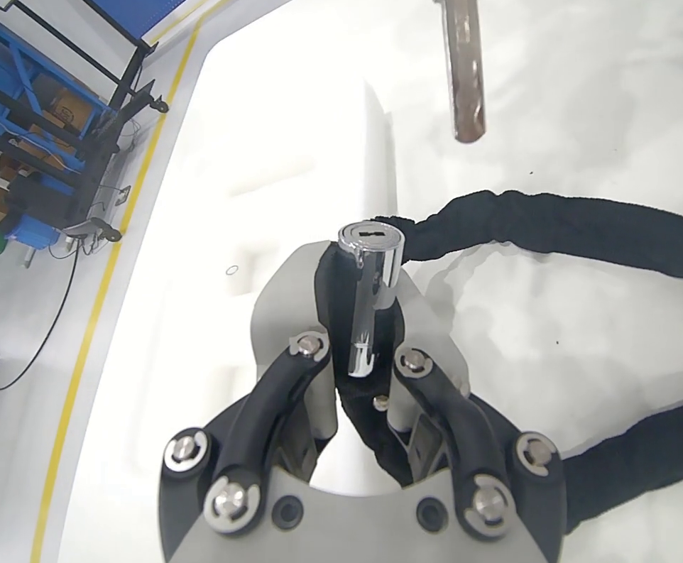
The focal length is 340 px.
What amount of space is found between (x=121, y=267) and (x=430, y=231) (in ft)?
6.49

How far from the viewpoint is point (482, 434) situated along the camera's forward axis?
0.07 m

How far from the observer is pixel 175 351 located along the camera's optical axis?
0.26 m

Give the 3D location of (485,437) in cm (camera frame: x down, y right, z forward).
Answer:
(3.3, 3.0, 7.0)

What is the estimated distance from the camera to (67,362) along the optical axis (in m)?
1.72

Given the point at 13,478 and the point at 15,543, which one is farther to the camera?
the point at 13,478

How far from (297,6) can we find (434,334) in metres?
0.55

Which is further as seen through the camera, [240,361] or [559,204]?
[240,361]

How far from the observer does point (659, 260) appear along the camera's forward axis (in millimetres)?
153

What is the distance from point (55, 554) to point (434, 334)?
1.91 meters

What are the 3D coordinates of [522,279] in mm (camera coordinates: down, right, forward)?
(-1, 105, 190)

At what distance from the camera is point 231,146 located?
32.4 centimetres

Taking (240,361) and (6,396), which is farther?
(6,396)

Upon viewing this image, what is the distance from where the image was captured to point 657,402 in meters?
0.14

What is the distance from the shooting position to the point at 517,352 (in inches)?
7.02

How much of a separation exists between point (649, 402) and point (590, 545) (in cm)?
6.8

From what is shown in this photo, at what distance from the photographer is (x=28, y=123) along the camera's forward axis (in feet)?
6.74

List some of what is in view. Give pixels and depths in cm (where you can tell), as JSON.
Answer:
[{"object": "key", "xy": [463, 65]}, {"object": "lock cylinder", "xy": [373, 276], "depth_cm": 10.2}, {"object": "keyhole", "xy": [373, 233], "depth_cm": 11.0}]
